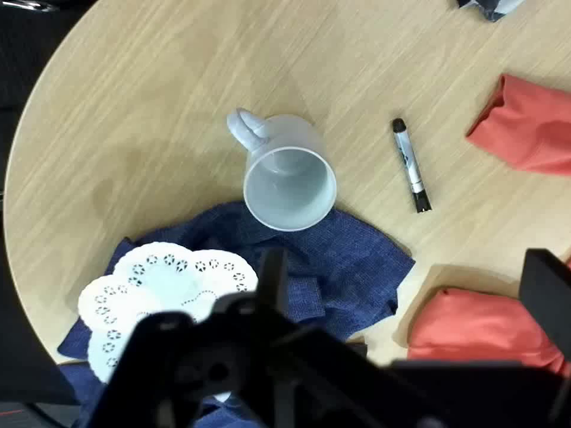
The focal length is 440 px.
[request] At what distance from the camera does the spot at pixel (416, 266) appear?
[reply] 616 mm
[request] How long would a straight line from the spot at pixel (436, 121) to the marker near (410, 165) be?
[reply] 61 mm
[request] Which of the spot at pixel (410, 254) and the marker near (410, 165) is at the greater distance from the camera?
[reply] the spot at pixel (410, 254)
